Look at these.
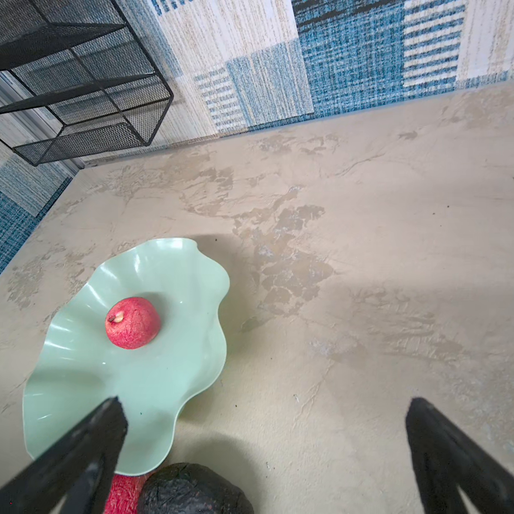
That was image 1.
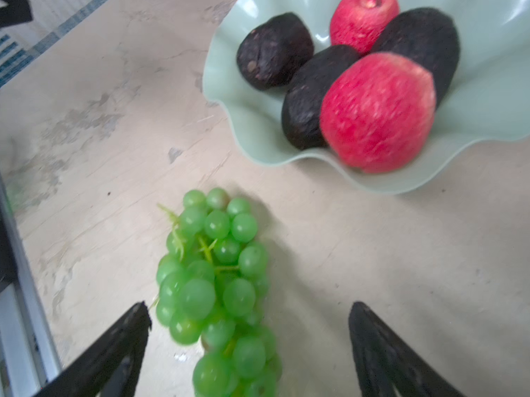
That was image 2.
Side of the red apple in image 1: left.
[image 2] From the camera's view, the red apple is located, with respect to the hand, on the right.
